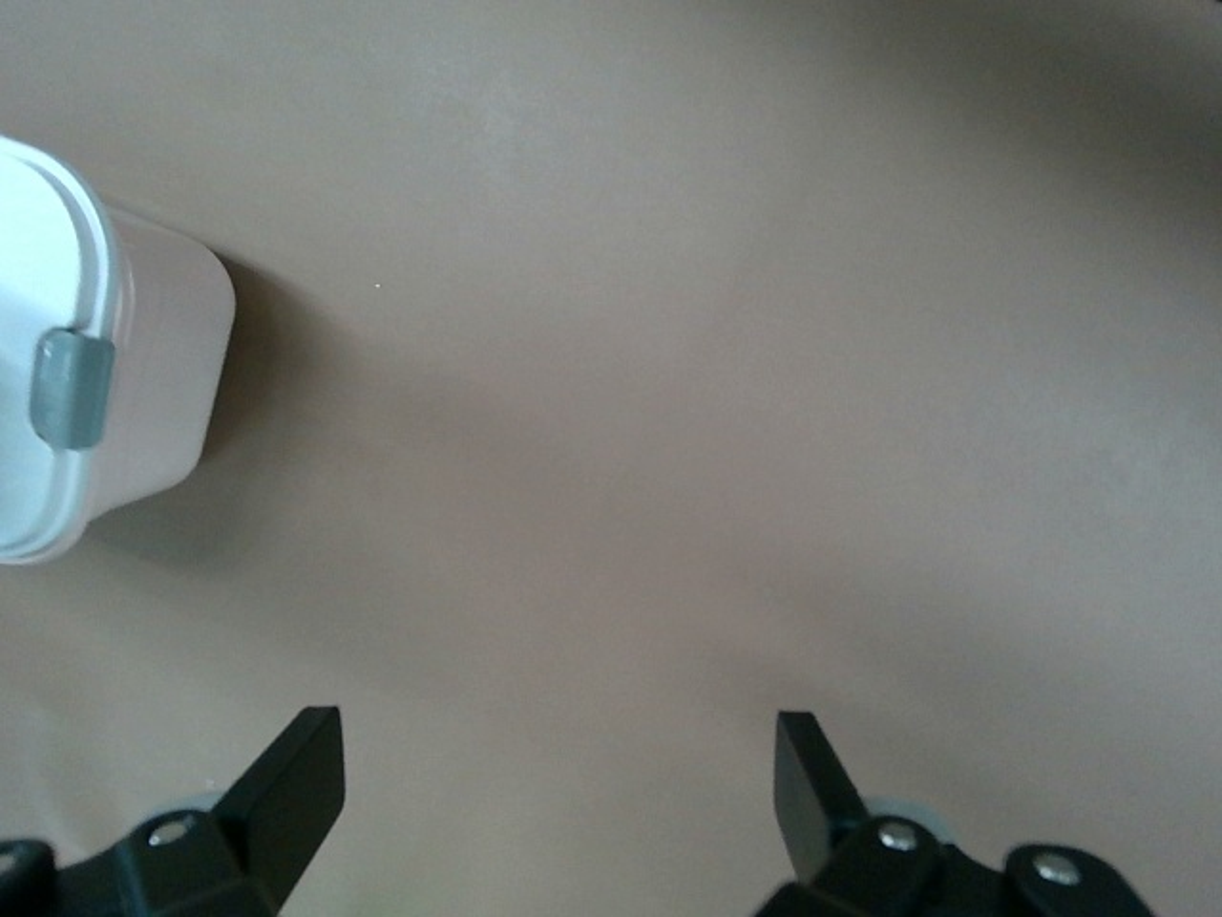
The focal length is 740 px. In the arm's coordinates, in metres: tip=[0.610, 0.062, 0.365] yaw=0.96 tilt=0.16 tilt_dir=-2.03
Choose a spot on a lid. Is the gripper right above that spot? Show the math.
Lid: pixel (58, 243)
Spot straight below the gripper: (676, 474)
Gap right in the image ≈ -0.324 m
Gap up in the image ≈ 0.148 m
Image right, in the arm's axes = (cos(yaw), sin(yaw)) = (cos(0.96), sin(0.96)) = (0.574, 0.819)
Image up, in the arm's axes = (-sin(yaw), cos(yaw)) = (-0.819, 0.574)
Move = gap right × image right + gap up × image up = -0.324 × (0.574, 0.819) + 0.148 × (-0.819, 0.574) = (-0.307, -0.180) m
New position = tip + move = (0.610, 0.062) + (-0.307, -0.180) = (0.303, -0.118) m
Distance to move = √((-0.307)² + (-0.180)²) = 0.356 m
Lined up (within 0.02 m)? 0.356 ≥ 0.02, so no
